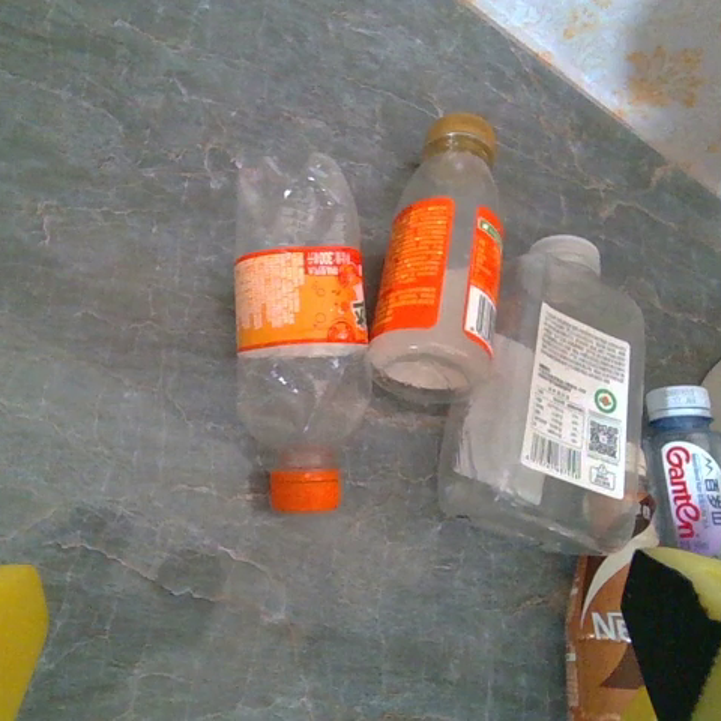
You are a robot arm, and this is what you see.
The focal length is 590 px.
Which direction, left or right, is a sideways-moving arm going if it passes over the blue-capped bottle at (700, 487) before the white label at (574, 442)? left
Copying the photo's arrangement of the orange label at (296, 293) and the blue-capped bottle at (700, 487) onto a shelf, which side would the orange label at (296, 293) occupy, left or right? left
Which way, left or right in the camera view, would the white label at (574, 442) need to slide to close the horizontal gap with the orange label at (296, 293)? left
